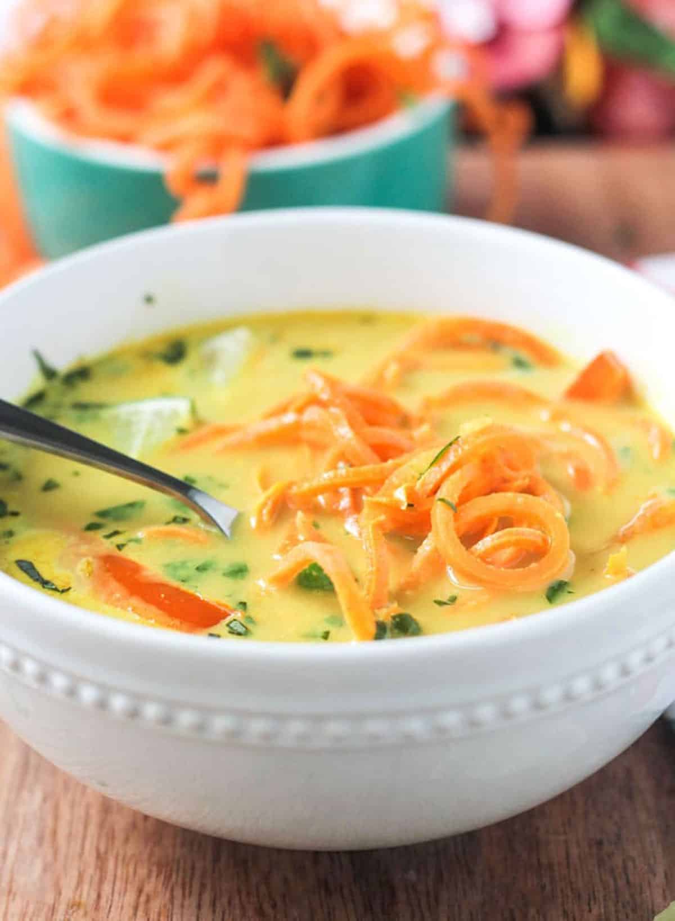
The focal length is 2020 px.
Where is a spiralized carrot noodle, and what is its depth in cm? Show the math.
Position in the image: (456, 339)
Opposite edges: (365, 376), (553, 348)
Size in the image = √((553 − 365)² + (376 − 348)²) = 190 px
Actual size ≈ 4.4 cm
Depth = focal length × actual size ÷ size in the image = 2020 × 4.4 ÷ 190 = 46.8 cm
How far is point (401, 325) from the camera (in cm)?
48.1
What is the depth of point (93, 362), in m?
0.46
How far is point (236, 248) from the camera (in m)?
0.47
